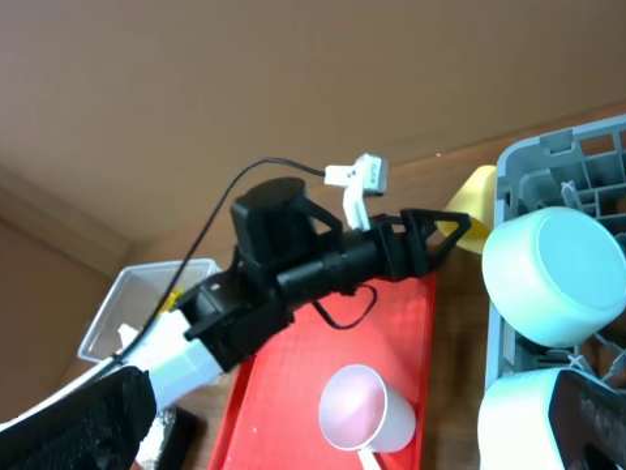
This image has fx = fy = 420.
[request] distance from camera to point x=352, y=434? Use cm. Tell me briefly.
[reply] 42.1 cm.
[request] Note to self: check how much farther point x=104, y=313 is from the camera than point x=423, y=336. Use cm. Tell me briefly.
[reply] Estimated 34.8 cm.
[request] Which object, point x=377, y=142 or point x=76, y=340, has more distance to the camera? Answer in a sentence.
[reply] Point x=76, y=340 is further.
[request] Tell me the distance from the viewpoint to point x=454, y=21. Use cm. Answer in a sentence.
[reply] Point x=454, y=21 sits about 44.1 cm away.
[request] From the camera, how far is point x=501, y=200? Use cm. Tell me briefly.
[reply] Estimated at 39.0 cm.
